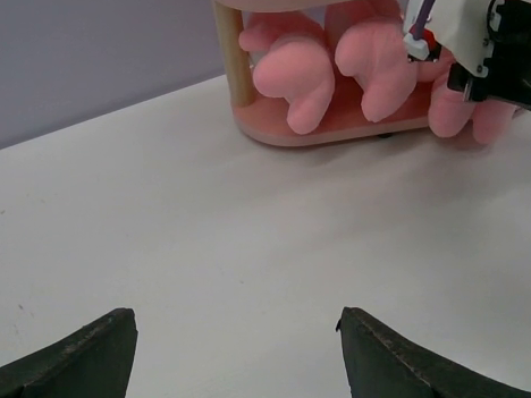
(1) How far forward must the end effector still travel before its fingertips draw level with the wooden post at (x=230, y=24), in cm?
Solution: 41.7 cm
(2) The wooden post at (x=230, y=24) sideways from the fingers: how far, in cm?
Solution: left 1.9 cm
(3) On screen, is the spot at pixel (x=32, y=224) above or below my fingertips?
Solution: above
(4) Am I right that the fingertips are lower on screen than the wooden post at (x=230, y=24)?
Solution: yes
